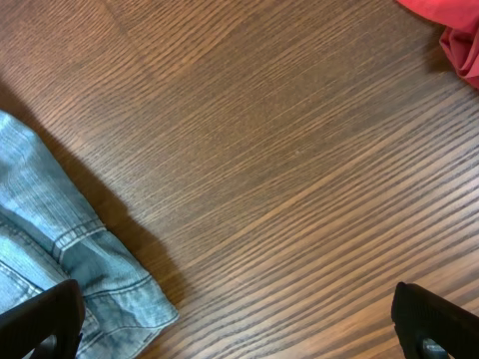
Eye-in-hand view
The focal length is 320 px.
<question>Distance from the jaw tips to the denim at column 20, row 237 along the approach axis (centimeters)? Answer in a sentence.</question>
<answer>Measured along the approach axis, the fingertips are short of the denim at column 20, row 237 by 12.1 centimeters.</answer>
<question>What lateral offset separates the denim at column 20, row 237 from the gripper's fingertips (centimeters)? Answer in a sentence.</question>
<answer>Laterally, the denim at column 20, row 237 lies away from the gripper tips by 16.4 centimeters to the left.</answer>
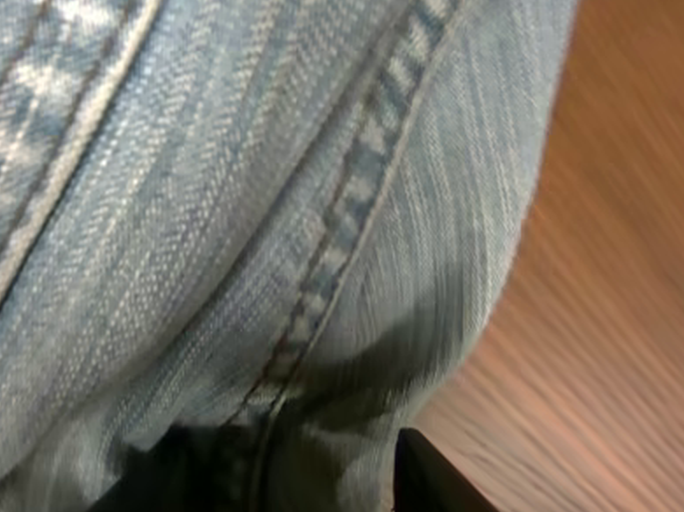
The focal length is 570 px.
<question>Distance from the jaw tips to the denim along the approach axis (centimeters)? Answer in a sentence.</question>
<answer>Measured along the approach axis, the fingertips are short of the denim by 2.2 centimeters.</answer>
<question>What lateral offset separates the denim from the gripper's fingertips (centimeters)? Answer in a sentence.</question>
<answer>Laterally, the denim lies away from the gripper tips by 2.6 centimeters to the left.</answer>
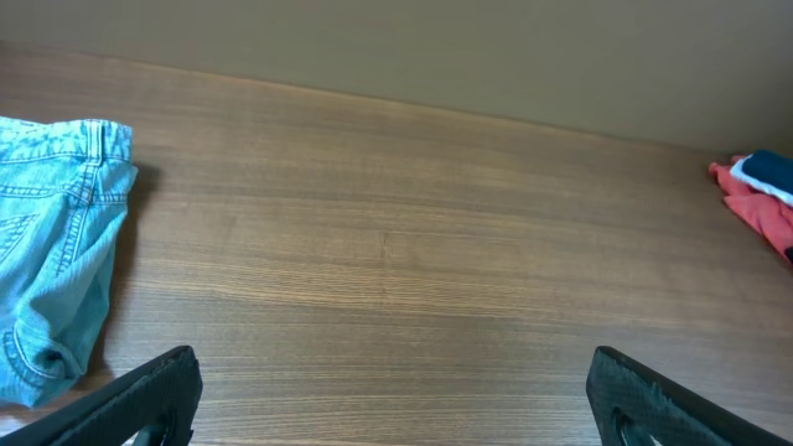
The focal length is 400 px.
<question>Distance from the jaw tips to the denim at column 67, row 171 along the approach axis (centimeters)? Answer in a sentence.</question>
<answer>Measured along the approach axis, the fingertips are short of the denim at column 67, row 171 by 27.6 centimeters.</answer>
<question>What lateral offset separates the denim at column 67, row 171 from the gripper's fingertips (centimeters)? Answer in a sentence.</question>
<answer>Laterally, the denim at column 67, row 171 lies away from the gripper tips by 30.2 centimeters to the left.</answer>
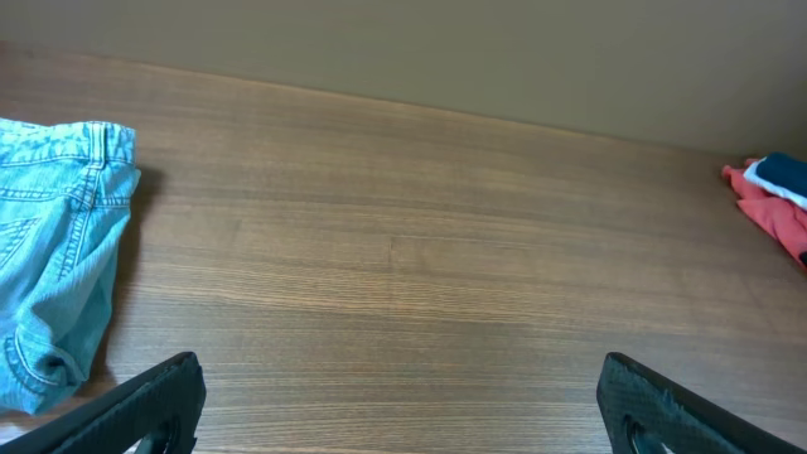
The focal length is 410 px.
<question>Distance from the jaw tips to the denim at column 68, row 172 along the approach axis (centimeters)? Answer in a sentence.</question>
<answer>Measured along the approach axis, the fingertips are short of the denim at column 68, row 172 by 27.8 centimeters.</answer>
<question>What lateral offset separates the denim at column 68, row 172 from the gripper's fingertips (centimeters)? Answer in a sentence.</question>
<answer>Laterally, the denim at column 68, row 172 lies away from the gripper tips by 30.3 centimeters to the left.</answer>
